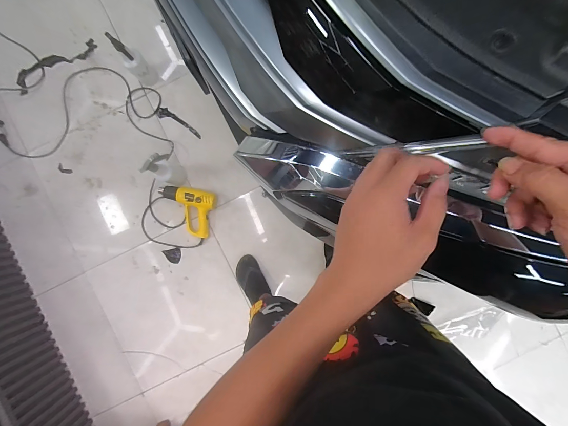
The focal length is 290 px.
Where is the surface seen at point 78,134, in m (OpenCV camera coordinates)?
(-0.959, -0.366, 1.337)

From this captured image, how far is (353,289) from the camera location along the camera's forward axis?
24.3 centimetres

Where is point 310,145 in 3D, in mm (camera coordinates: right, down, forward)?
(36, -92, 390)

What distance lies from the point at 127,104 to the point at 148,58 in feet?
0.72

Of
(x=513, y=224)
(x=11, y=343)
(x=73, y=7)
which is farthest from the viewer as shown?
(x=73, y=7)

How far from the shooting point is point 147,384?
51.15 inches

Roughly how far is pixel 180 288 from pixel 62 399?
644 mm

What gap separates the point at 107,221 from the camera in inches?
52.85

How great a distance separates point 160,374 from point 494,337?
60.18 inches

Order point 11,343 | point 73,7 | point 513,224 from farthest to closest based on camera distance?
point 73,7, point 11,343, point 513,224

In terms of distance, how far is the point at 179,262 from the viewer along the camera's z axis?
128.9 centimetres

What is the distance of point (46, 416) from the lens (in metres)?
1.15

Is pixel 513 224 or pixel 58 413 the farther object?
pixel 58 413

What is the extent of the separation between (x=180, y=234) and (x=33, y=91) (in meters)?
0.93

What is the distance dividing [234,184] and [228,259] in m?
0.36

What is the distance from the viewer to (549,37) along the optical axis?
0.23m

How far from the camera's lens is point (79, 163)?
135.1 centimetres

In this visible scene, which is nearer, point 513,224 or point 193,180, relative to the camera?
point 513,224

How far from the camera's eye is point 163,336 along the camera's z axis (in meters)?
1.32

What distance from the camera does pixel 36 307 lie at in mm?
1253

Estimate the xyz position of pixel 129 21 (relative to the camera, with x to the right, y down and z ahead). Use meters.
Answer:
(-0.709, -0.883, 1.321)

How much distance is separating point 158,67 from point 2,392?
4.593ft

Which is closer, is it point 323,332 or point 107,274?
point 323,332
